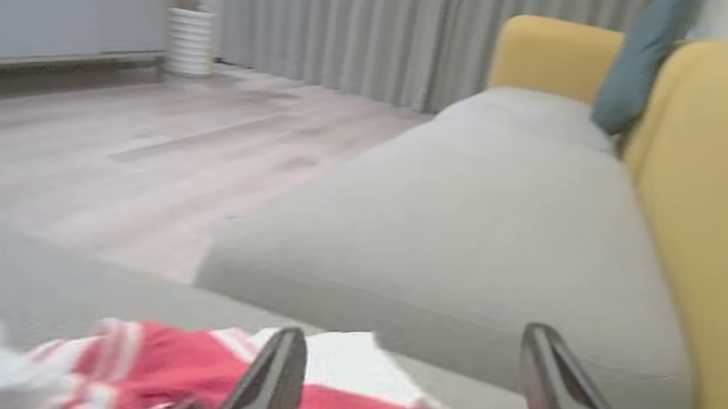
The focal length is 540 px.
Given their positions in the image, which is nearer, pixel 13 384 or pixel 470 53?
pixel 13 384

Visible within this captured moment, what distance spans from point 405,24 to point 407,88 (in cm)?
38.9

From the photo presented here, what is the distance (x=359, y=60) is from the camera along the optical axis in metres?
3.858

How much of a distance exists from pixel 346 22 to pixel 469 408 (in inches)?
147.81

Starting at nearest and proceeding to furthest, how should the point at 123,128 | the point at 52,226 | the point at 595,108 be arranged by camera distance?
the point at 52,226 → the point at 595,108 → the point at 123,128

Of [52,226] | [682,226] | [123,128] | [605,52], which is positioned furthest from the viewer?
[605,52]

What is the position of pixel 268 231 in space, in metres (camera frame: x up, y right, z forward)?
(-0.032, -0.109, 0.626)

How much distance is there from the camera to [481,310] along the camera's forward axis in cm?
52.4

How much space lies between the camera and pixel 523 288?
21.85 inches

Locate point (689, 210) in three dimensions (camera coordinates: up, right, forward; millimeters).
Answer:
(-6, 500, 797)

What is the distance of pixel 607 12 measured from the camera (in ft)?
10.723

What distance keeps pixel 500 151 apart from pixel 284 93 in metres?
2.578

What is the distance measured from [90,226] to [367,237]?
3.269 feet

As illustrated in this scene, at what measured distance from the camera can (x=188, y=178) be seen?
178.4 cm

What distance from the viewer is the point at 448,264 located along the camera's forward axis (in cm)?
58.0

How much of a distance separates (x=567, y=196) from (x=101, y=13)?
2.498 metres

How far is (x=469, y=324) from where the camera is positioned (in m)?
0.517

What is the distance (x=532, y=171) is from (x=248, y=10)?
349.0cm

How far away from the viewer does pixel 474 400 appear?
341 millimetres

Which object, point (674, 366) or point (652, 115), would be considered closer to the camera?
point (674, 366)

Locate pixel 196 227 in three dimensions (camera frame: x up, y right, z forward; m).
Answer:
(-0.065, -0.432, 1.436)

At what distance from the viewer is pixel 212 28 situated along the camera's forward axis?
11.511 feet

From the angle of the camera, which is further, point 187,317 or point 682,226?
point 682,226
